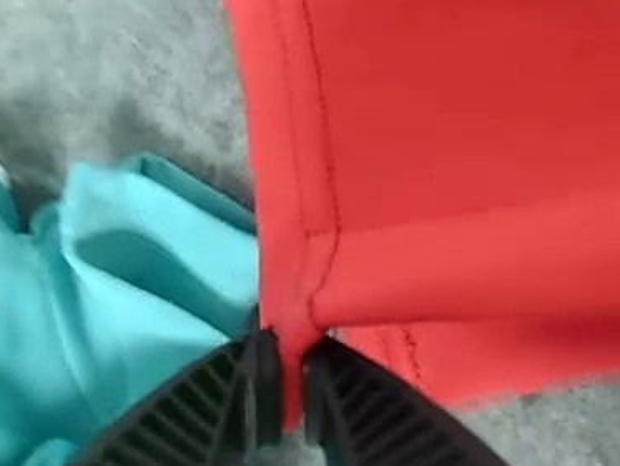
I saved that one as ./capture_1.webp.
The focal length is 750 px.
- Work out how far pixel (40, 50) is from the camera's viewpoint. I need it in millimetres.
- 202 millimetres
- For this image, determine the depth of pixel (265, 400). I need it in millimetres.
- 120 millimetres
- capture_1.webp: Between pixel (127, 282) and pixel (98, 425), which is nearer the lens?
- pixel (127, 282)
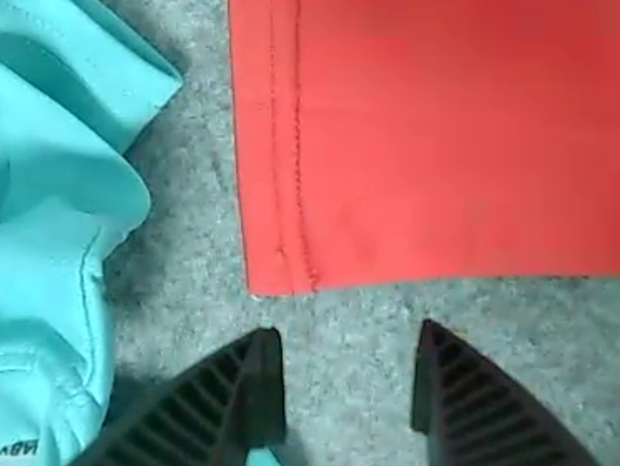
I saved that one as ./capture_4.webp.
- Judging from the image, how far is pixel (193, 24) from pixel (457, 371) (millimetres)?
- 138 millimetres
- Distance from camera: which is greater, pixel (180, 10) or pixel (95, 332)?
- pixel (180, 10)
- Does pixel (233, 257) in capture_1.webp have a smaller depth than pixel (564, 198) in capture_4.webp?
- yes
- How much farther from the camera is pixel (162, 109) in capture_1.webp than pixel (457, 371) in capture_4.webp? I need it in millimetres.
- 83 millimetres
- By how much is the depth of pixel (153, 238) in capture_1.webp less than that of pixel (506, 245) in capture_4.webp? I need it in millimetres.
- 32 millimetres
